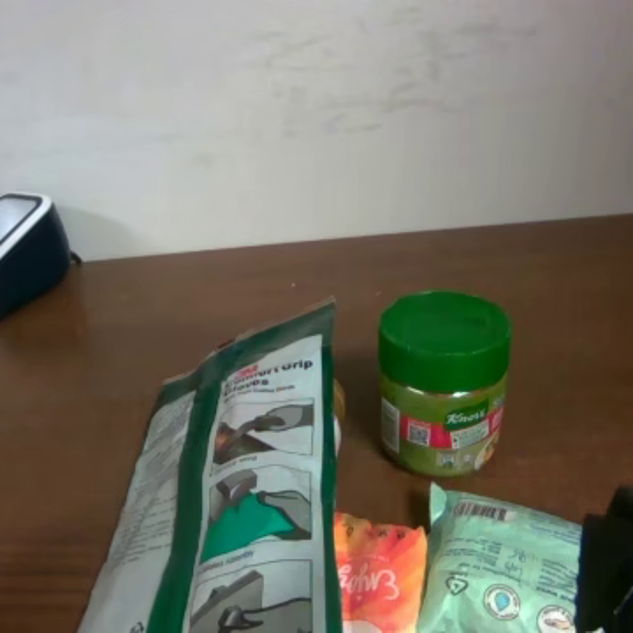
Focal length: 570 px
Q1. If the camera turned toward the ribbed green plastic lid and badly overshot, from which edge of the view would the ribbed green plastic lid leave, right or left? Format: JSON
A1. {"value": "left"}

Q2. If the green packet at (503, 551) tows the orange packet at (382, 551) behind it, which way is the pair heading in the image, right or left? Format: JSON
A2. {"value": "right"}

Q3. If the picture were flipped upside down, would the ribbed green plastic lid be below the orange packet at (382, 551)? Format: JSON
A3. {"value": "yes"}

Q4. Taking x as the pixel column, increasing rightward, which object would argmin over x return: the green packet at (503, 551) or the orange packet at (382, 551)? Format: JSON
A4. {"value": "the orange packet"}

